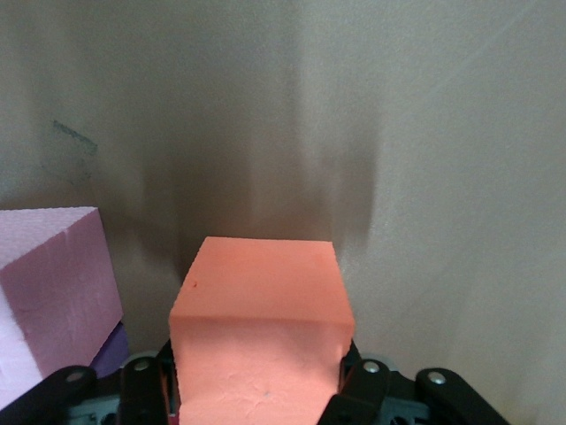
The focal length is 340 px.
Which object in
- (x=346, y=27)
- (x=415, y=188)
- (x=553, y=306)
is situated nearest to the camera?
(x=346, y=27)

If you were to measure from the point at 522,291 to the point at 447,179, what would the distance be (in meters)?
0.08

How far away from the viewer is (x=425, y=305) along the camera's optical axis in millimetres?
180

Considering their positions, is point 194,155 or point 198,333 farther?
point 194,155

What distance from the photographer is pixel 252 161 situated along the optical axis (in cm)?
15.2

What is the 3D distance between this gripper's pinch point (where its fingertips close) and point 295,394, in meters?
0.04

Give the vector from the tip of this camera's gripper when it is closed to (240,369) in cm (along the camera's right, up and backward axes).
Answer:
(-0.5, 1.0, 4.8)

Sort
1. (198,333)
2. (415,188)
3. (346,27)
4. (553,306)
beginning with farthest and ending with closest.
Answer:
(553,306), (415,188), (346,27), (198,333)

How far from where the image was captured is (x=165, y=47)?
0.14 meters

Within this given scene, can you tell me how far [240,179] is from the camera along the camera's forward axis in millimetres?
155

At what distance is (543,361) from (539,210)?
0.10 metres

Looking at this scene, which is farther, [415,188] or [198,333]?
[415,188]

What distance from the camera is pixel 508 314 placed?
182 mm

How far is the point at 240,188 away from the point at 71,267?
3.07 inches

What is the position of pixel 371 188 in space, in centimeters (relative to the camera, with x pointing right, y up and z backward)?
(3.9, 1.3, -15.6)

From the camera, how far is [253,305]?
114 mm

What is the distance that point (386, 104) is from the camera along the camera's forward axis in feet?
0.47

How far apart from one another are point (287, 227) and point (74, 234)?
0.09m

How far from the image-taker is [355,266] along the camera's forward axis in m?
0.17

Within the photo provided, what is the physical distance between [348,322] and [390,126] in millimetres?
84

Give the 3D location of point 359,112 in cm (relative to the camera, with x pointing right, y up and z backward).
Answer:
(3.1, 4.4, -14.4)

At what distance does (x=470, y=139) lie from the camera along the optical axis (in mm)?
148

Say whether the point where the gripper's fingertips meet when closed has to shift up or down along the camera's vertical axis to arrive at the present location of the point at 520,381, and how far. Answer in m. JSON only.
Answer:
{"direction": "down", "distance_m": 0.034}

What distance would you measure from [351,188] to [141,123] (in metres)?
0.10

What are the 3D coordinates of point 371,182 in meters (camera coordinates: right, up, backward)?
(0.039, 0.015, -0.155)

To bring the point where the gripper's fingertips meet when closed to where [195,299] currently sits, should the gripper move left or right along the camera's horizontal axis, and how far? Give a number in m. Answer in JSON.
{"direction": "left", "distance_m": 0.020}
